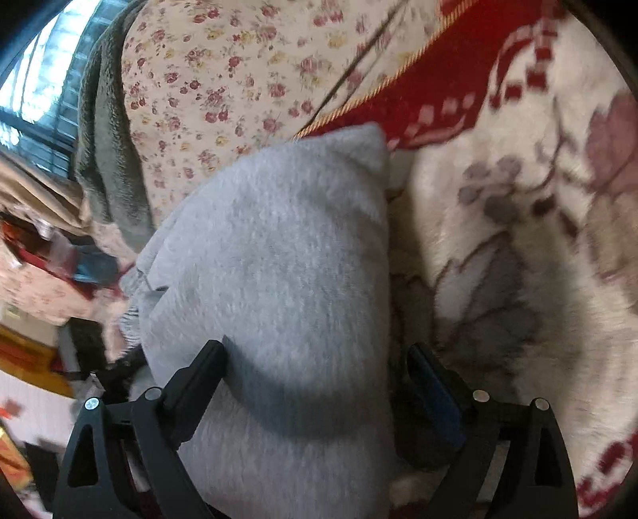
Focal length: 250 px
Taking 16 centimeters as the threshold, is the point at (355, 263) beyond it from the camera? Nope
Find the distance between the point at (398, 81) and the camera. 22.8 centimeters
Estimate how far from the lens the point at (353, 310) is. 10.5 centimeters
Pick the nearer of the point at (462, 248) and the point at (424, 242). The point at (462, 248)
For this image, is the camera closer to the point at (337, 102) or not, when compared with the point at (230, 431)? Nope
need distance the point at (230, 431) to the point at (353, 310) 8.2 centimeters
